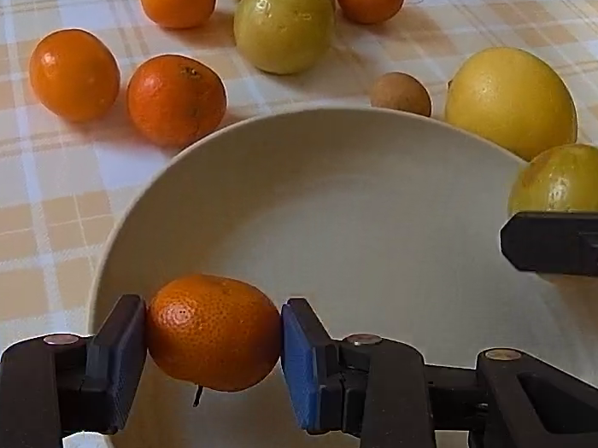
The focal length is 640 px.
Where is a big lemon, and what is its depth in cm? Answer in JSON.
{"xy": [508, 96], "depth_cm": 24.3}
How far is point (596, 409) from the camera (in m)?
0.072
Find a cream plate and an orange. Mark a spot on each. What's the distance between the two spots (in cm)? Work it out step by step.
Cream plate: at (375, 216), depth ≈ 23.9 cm
Orange: at (213, 331), depth ≈ 13.6 cm
Offset across the image ≈ 6.4 cm
Depth offset = 23.9 - 13.6 = 10.3 cm
Total distance = √(offset across the image² + depth offset²) = √(6.4² + 10.3²) = 12.1 cm
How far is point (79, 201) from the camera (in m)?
0.239
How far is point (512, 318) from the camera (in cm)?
21.1
